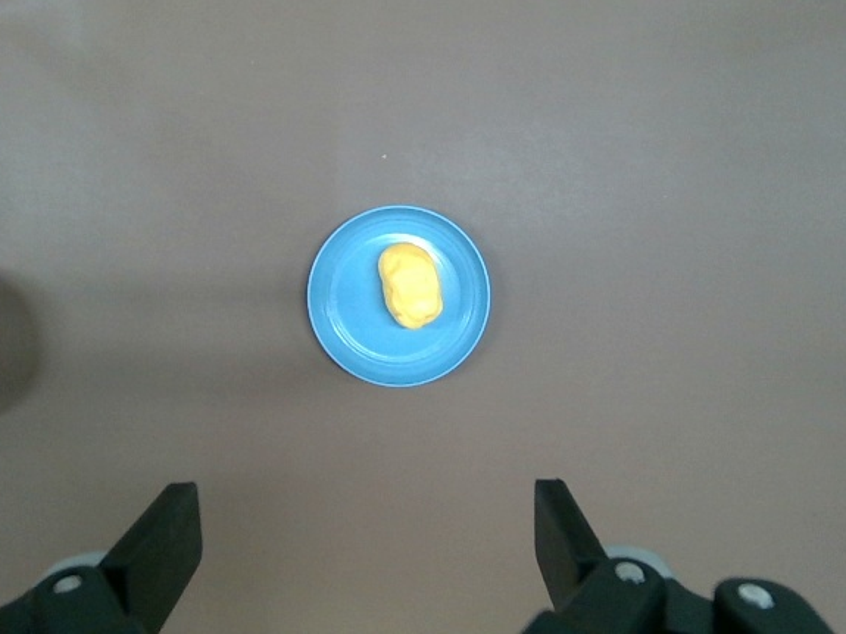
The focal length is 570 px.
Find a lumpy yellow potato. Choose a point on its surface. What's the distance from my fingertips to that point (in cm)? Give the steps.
Where the fingertips would meet: at (367, 490), depth ≈ 16.4 cm
Lumpy yellow potato: at (409, 277), depth ≈ 58.7 cm
Forward = object depth - fingertip depth = 58.7 - 16.4 = 42.3 cm
Right of the fingertips ≈ 1.5 cm
Down from the fingertips ≈ -6.6 cm
Distance = sqrt(forward^2 + right^2 + down^2) = sqrt(42.3^2 + 1.5^2 + (-6.6)^2) = 42.8 cm
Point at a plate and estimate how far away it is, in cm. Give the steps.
Position in the image: (358, 331)
Opposite edges: (308, 296), (490, 296)
Size in the image = 490 - 308 = 182 px
Actual size ≈ 19.9 cm
Depth = focal length * actual size / size in the image = 570 * 19.9 / 182 = 62.3 cm
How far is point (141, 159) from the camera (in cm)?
62.7
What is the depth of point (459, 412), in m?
0.653
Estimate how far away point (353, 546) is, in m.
0.665
